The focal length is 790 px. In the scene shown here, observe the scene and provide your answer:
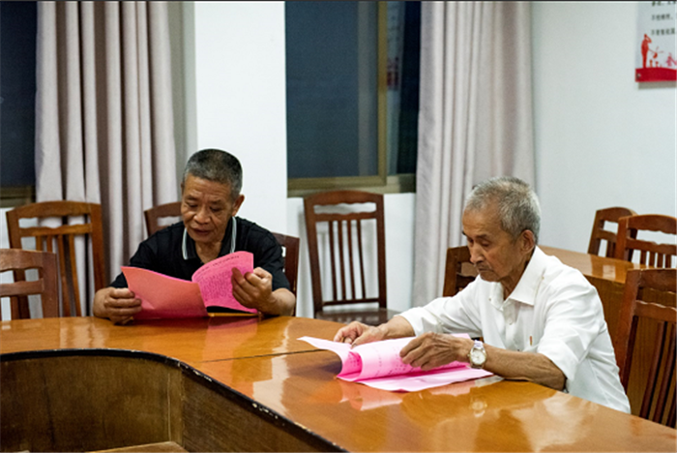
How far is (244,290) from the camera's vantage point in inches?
86.0

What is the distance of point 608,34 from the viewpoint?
418cm

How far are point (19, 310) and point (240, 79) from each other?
159 centimetres

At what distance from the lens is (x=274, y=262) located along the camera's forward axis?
2.49 m

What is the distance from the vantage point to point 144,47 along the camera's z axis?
3.49 m

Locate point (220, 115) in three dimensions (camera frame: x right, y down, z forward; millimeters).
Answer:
(-543, -511, 3643)

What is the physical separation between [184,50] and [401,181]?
4.78 feet

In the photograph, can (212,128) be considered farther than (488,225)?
Yes

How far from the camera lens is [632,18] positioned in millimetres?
4035

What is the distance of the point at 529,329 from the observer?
76.4 inches

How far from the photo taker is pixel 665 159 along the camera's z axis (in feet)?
12.7

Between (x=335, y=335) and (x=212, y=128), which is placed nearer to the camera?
(x=335, y=335)

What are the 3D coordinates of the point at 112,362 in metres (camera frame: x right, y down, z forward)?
(-0.55, 0.33, 1.91)

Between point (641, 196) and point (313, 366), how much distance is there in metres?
2.80

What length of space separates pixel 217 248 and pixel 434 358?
1.07m

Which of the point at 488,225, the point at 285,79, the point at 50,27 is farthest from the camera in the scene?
the point at 285,79

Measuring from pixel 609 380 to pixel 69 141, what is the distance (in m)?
2.48

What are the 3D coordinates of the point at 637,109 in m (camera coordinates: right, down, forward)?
(1.53, -0.60, 4.03)

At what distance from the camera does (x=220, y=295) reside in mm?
2201

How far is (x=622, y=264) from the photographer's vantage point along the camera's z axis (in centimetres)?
323

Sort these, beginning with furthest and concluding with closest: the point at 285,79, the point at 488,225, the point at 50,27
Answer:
the point at 285,79
the point at 50,27
the point at 488,225

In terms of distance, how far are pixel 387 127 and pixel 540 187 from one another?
39.1 inches

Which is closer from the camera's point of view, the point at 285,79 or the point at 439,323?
the point at 439,323
